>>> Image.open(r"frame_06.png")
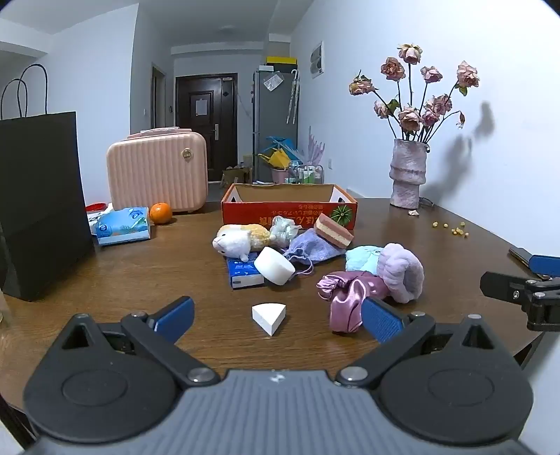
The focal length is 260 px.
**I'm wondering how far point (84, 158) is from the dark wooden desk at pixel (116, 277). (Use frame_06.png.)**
291.4 cm

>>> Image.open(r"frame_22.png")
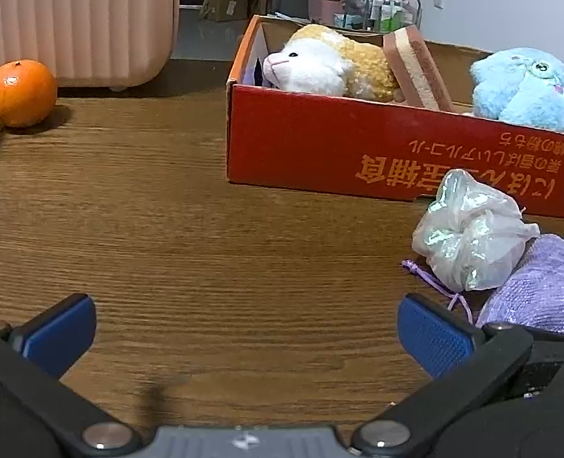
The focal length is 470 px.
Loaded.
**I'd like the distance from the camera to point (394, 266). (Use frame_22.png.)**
26.7 cm

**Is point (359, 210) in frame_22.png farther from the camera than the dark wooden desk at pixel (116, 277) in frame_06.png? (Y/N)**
N

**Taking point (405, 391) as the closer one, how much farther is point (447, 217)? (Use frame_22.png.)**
3.3 cm

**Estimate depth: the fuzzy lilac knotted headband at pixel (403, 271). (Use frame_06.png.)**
31.6 cm

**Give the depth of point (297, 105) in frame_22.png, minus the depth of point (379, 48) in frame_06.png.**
-87.3 cm

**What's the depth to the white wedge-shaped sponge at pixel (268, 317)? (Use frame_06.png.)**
30.9 cm

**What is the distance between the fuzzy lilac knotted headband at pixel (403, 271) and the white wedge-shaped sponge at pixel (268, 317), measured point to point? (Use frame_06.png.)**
18.3 cm

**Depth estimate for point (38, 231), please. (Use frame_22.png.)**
25.4 cm

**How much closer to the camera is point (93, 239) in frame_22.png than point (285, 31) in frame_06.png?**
273.3 cm

